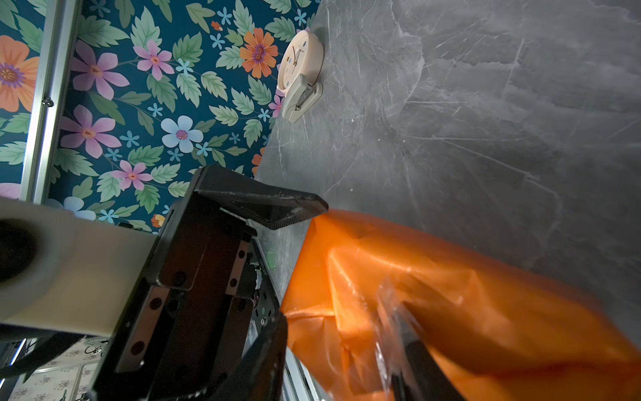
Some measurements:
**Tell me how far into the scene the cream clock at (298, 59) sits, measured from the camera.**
0.438 meters

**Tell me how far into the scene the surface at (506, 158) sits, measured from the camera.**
0.180 meters

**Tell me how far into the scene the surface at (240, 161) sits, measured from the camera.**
0.696 meters

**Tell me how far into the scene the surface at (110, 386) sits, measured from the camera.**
0.114 meters

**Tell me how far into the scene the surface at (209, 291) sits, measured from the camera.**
0.153 meters

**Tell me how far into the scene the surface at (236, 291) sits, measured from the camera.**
0.169 meters

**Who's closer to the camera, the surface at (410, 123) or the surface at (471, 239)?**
the surface at (471, 239)

